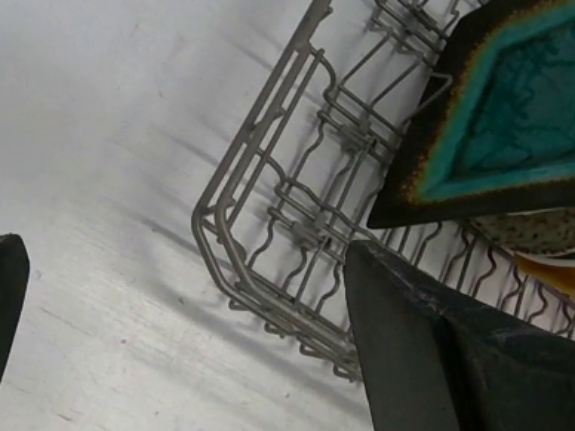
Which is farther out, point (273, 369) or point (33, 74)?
I think point (273, 369).
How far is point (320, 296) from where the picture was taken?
15.8 inches, roughly.
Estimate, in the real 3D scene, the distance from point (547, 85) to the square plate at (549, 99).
Estimated: 0.6 inches.
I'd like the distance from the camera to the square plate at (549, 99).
Its depth is about 14.5 inches.
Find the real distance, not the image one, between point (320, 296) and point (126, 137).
Around 6.6 inches, point to point.
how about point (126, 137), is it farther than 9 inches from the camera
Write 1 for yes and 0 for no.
1
